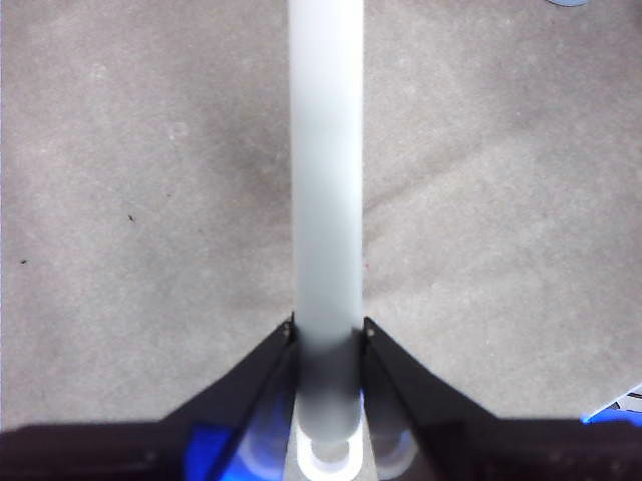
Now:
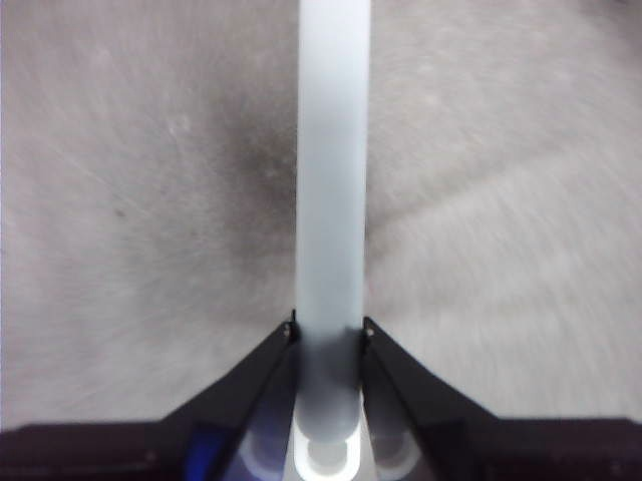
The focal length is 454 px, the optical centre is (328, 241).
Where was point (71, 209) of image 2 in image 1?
[85, 217]
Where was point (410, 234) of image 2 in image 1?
[400, 216]
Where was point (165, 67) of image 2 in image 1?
[159, 78]
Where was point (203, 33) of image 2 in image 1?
[192, 43]
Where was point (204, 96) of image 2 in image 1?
[198, 102]
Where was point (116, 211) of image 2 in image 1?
[128, 216]
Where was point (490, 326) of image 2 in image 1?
[478, 293]
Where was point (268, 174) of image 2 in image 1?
[264, 171]
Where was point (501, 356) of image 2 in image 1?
[490, 319]
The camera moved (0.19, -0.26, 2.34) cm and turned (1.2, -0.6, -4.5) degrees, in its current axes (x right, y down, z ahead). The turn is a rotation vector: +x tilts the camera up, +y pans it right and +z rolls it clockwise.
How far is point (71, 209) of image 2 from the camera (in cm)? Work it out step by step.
Match in image 1: (85, 217)
Lens distortion: small
Corrected for the turn = (85, 217) rotated by (-1.2, 0.6, 4.5) degrees = (94, 208)
Disparity in x = 94 - 71 = 23 px
Pixels from centre = 94 - 328 = -234 px
Depth = (focal length * move right - pixels from centre * move ahead) / disparity = (454 * 0.19 - (-234) * 2.34) / 23 = (86.26 - (-547.56)) / 23 = 633.82 / 23 = 27.6 cm
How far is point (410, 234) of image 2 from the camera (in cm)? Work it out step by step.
Match in image 1: (400, 216)
Lens distortion: small
Corrected for the turn = (400, 216) rotated by (-1.2, 0.6, 4.5) degrees = (406, 231)
Disparity in x = 406 - 410 = -4 px, too small to triangulate
Depth ≈ 27.4 cm
